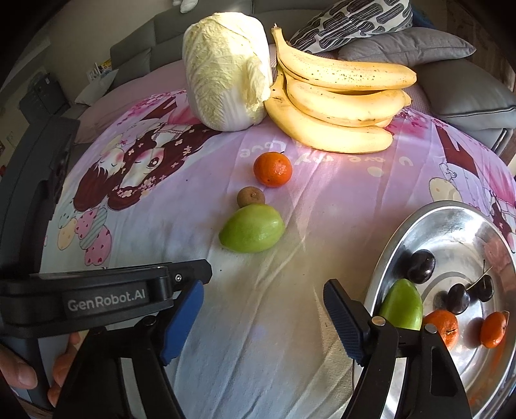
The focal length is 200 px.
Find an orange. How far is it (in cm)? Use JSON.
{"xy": [273, 166], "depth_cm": 17.7}
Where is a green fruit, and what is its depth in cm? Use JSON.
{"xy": [257, 226], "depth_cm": 15.0}
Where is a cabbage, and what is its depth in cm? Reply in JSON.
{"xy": [226, 60], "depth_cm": 14.3}
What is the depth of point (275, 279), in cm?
15.6
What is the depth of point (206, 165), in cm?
22.9
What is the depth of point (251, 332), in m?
0.136
